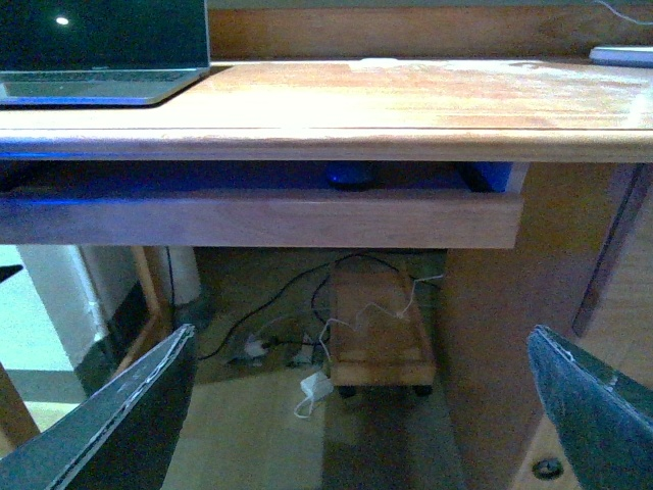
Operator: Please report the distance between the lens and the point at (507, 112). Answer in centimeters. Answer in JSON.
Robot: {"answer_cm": 39}
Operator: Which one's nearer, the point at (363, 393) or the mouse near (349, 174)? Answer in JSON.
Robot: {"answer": "mouse near (349, 174)"}
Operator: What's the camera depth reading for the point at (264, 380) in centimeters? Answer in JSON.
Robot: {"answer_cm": 102}
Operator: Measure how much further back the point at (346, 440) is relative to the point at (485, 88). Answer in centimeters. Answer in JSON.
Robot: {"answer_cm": 42}
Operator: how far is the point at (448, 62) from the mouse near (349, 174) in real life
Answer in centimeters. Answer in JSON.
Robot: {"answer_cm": 40}
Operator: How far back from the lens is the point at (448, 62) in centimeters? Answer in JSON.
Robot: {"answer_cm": 64}
